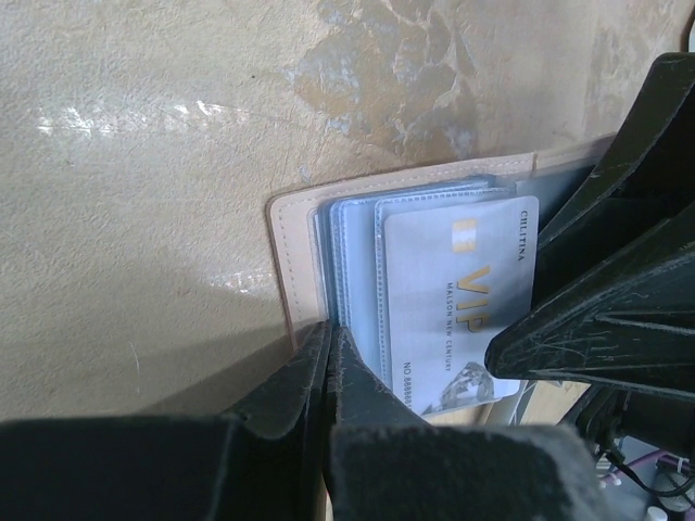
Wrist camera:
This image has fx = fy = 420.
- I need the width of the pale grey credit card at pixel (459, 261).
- roughly 5.2 cm
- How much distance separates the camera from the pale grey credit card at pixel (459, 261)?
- About 14.5 cm.
